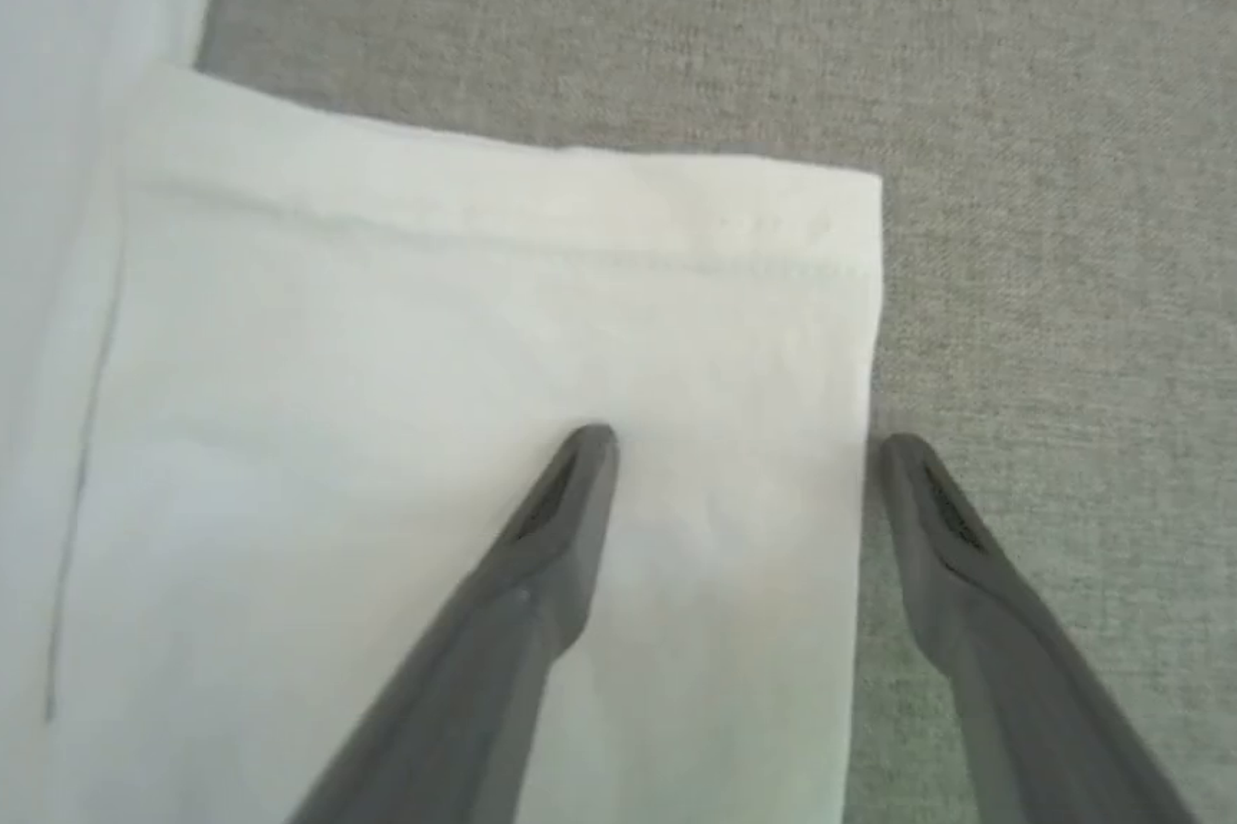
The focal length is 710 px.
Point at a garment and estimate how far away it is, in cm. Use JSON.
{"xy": [379, 297], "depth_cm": 9.6}
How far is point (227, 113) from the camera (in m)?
0.098
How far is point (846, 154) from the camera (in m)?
0.106
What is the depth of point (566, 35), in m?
0.105
